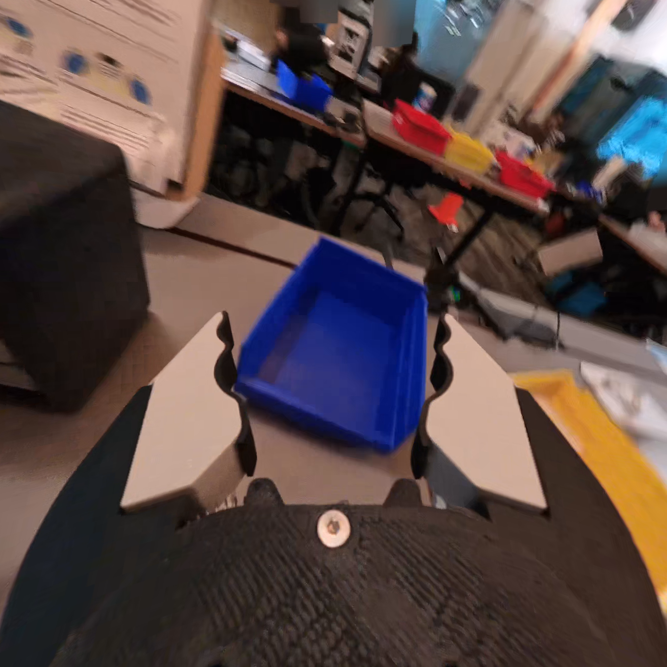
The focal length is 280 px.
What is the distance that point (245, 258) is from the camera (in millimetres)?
536

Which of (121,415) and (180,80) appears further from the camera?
(180,80)

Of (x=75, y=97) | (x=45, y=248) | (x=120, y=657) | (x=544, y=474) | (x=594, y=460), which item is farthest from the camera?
(x=594, y=460)

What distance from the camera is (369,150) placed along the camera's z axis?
1.653m

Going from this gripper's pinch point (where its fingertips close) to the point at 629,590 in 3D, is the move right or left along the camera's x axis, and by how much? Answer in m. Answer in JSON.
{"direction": "right", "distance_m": 0.049}

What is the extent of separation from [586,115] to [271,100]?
20.585 feet

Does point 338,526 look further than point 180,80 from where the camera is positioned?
No

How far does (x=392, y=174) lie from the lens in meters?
2.149

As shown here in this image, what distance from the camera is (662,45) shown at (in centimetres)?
430.2

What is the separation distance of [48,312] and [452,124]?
12.266ft

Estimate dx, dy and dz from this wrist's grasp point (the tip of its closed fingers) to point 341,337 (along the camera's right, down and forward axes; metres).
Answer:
(0.014, 0.021, 0.334)

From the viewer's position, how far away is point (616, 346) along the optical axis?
894 millimetres

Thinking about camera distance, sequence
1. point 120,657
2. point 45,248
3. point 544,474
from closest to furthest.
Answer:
point 120,657 → point 544,474 → point 45,248

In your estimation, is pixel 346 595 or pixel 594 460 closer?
pixel 346 595

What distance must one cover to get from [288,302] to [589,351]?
89.4 cm

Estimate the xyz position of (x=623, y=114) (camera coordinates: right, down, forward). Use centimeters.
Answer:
(471.5, -356.3, 454.5)

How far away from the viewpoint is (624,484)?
422 mm

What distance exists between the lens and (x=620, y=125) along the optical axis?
4570 mm

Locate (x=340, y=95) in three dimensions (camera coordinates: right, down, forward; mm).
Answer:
(57, -1809, 2126)

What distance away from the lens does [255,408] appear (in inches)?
14.04

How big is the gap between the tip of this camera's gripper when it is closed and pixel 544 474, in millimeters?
112

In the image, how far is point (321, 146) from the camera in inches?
59.34

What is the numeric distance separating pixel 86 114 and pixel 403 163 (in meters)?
1.572

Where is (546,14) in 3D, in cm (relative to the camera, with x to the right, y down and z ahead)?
(371.3, -555.9, 487.5)

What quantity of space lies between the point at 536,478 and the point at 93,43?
60.5 centimetres

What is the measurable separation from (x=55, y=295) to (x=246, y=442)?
241 millimetres

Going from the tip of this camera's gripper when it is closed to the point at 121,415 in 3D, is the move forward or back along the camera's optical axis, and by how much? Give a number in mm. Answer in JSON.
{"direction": "back", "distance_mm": 77}
